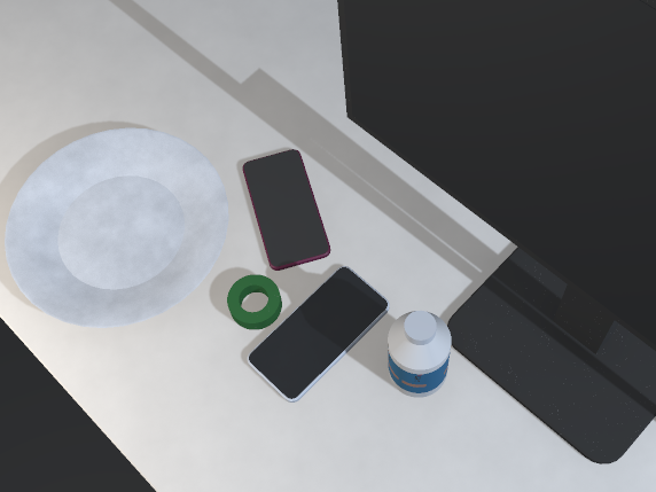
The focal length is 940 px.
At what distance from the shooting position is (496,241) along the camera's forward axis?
3.422ft

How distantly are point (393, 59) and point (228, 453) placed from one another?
429 mm

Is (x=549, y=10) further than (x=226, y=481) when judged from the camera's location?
No

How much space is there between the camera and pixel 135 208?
1088 millimetres

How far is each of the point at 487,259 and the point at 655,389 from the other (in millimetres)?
220

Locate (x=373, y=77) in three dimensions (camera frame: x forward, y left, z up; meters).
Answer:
(0.874, -0.042, 0.157)

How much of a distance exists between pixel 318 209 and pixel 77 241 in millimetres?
279

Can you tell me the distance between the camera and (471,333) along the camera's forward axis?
0.985 meters

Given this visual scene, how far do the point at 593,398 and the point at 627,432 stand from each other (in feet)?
0.152

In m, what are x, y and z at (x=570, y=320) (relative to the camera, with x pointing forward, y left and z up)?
(0.953, -0.247, -0.076)

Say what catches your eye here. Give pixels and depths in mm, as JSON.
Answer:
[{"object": "phone", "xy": [286, 210], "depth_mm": 1069}, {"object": "bottle", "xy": [419, 353], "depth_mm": 883}]

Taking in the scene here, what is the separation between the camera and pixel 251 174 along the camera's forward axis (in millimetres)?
1093

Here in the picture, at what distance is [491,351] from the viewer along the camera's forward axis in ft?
3.198

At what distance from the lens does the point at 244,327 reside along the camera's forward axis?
1013 millimetres

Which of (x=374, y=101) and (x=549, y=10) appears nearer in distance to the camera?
(x=549, y=10)

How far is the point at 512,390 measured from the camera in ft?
3.132

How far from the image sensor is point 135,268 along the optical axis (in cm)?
105.3
